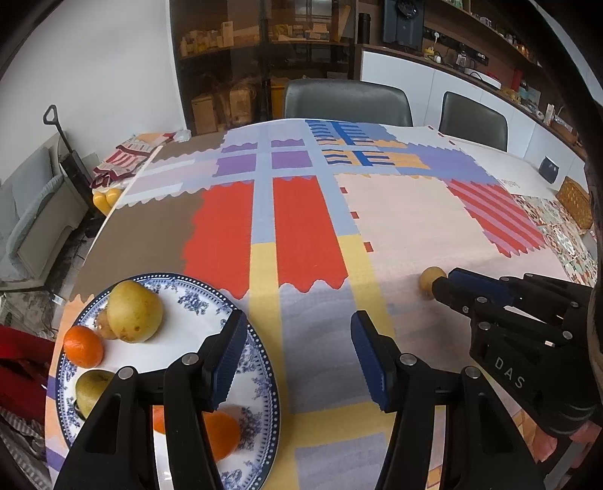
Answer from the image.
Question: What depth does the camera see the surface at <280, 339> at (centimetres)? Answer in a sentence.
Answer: From the lens, the surface at <280, 339> is about 16.3 cm away.

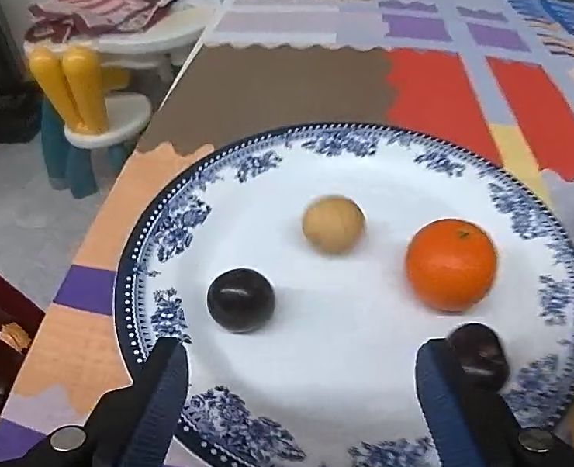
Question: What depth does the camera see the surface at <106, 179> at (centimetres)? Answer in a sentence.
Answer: From the lens, the surface at <106, 179> is about 141.7 cm away.

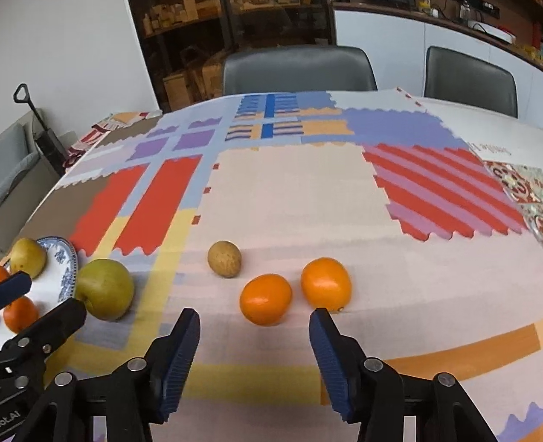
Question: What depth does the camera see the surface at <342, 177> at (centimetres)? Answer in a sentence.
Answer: From the lens, the surface at <342, 177> is about 27.7 cm away.

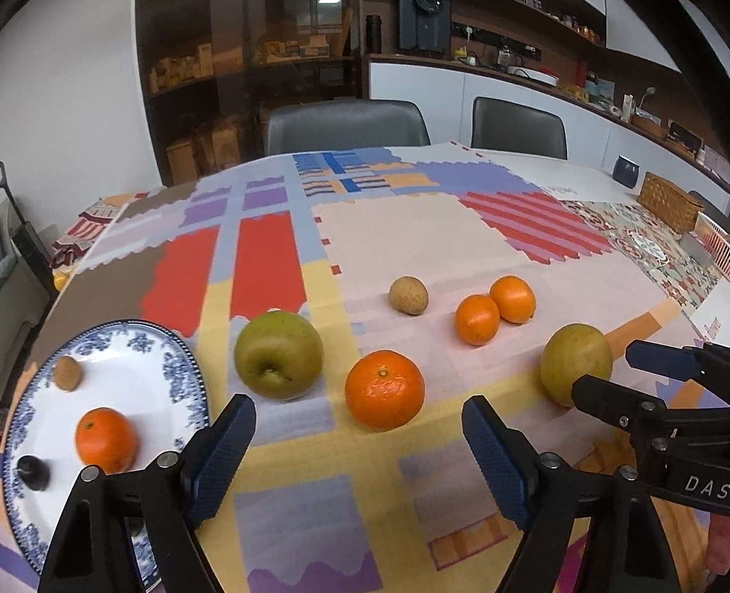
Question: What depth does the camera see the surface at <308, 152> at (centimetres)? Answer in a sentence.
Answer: From the lens, the surface at <308, 152> is about 57.1 cm away.

